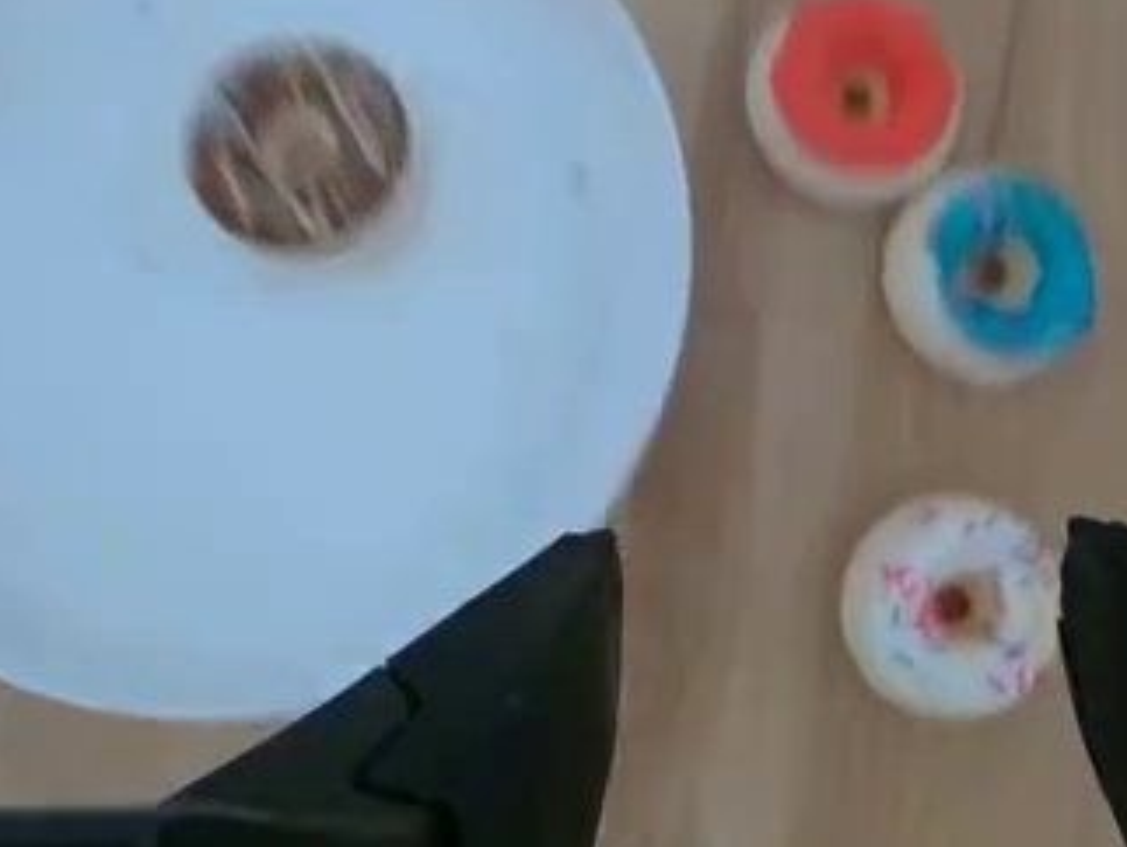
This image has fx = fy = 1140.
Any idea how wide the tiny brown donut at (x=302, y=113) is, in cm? I'd say 4.4 centimeters.
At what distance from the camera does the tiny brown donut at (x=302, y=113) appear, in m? About 0.238 meters.
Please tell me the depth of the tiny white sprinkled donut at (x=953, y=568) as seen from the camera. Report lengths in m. Approximately 0.247 meters.
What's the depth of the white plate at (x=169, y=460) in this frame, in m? Somewhere near 0.245 meters.
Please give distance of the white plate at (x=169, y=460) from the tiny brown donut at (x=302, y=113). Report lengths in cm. Looks like 8.1 centimeters.
